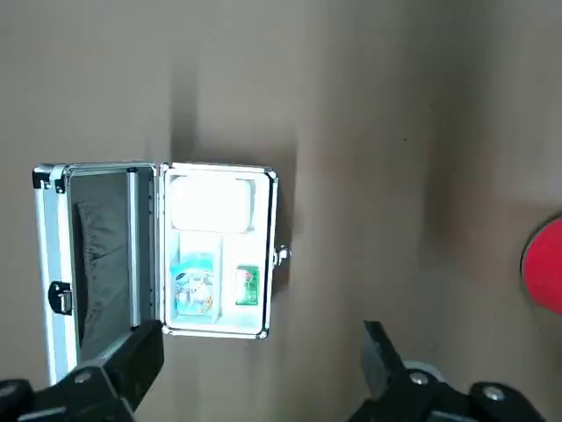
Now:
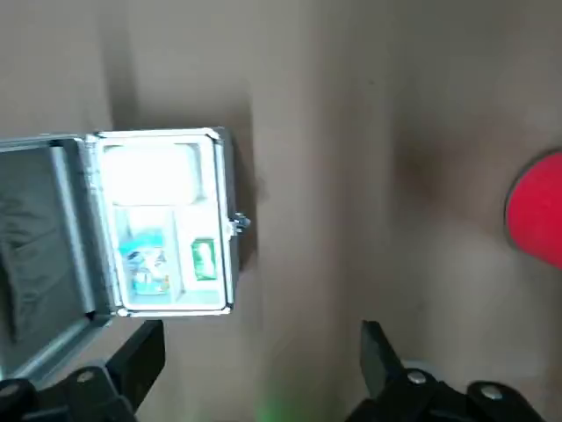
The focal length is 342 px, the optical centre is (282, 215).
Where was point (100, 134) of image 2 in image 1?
[171, 165]
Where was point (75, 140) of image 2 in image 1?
[152, 168]
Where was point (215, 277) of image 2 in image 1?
[255, 303]
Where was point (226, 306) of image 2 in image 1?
[262, 331]
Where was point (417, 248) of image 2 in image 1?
[436, 292]
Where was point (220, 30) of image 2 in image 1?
[278, 84]
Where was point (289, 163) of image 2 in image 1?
[326, 203]
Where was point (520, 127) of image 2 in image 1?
[534, 189]
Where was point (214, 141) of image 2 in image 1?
[271, 179]
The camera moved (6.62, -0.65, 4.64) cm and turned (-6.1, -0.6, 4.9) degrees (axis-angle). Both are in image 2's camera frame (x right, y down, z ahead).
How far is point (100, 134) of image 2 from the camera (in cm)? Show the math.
Same point in image 1: (171, 165)
Lens distortion: small
With the camera's turn undone = (171, 165) rotated by (6.1, 0.6, -4.9) degrees = (167, 137)
Parallax in x = 167 - 100 = 67 px
Pixels from centre = 167 - 282 = -115 px
Depth = (focal length · move right - pixels from centre · move ahead) / parallax = (342 · 6.62 - (-115) · 4.64) / 67 = (2264.04 - (-533.6)) / 67 = 2797.64 / 67 = 41.8 cm
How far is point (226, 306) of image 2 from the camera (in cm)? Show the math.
Same point in image 1: (262, 331)
Lens distortion: small
With the camera's turn undone = (262, 331) rotated by (6.1, 0.6, -4.9) degrees = (274, 293)
Parallax in x = 274 - 226 = 48 px
Pixels from centre = 274 - 282 = -8 px
Depth = (focal length · move right - pixels from centre · move ahead) / parallax = (342 · 6.62 - (-8) · 4.64) / 48 = (2264.04 - (-37.12)) / 48 = 2301.16 / 48 = 47.9 cm
